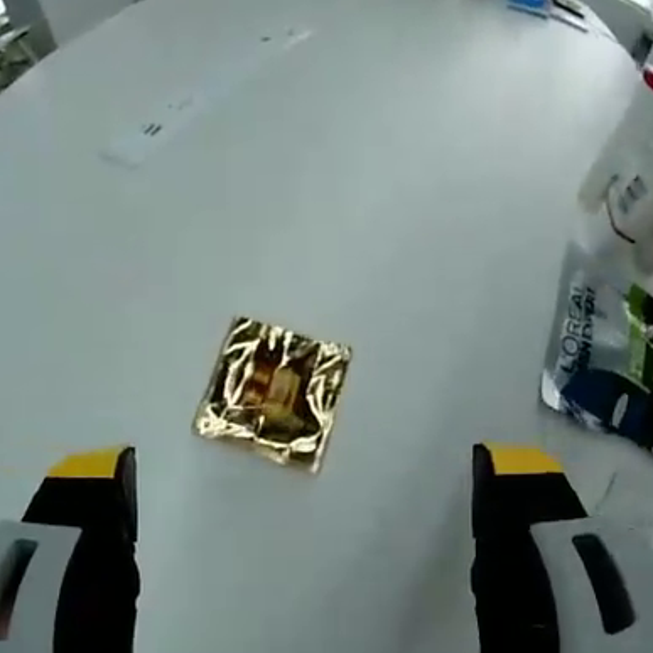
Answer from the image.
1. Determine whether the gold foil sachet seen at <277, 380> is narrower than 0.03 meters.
No.
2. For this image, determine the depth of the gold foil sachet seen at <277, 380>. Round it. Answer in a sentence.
The camera is 0.17 meters from the gold foil sachet seen at <277, 380>.
